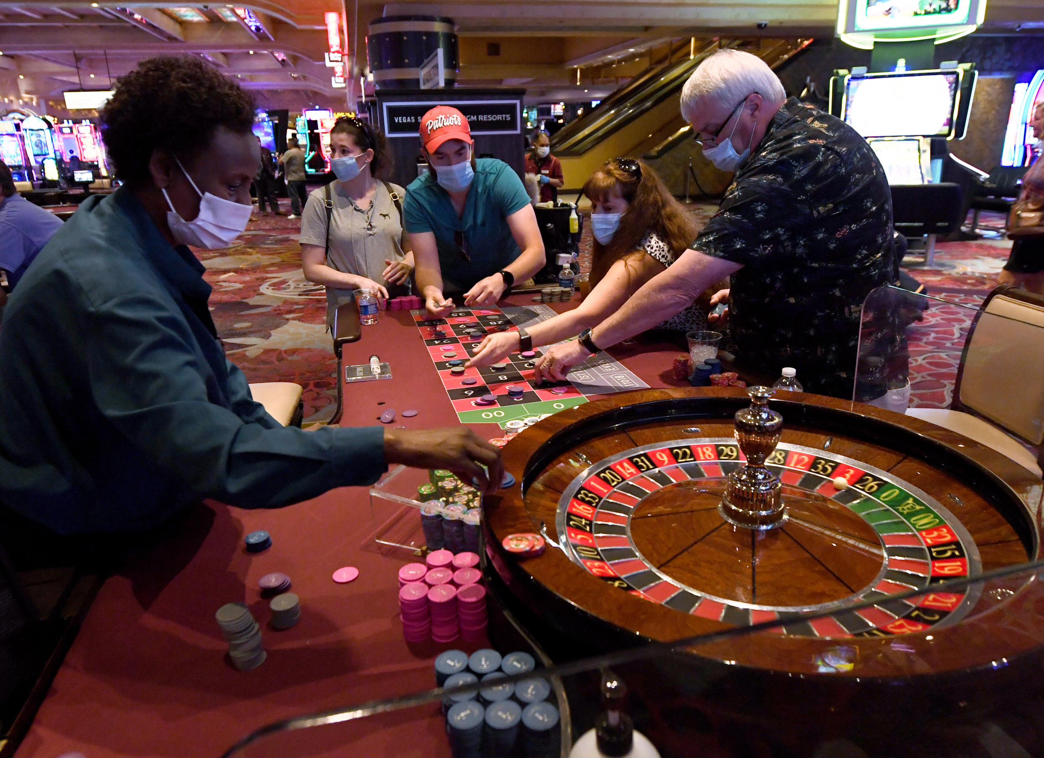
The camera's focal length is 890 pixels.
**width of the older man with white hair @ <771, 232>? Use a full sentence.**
The older man with white hair @ <771, 232> measures 0.43 m across.

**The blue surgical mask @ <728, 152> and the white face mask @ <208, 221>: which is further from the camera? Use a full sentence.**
Measured from the camera, the farther of the blue surgical mask @ <728, 152> and the white face mask @ <208, 221> is the blue surgical mask.

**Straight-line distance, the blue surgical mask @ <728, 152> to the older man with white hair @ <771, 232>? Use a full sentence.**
Taking depth into account, the blue surgical mask @ <728, 152> and the older man with white hair @ <771, 232> are 0.27 m apart.

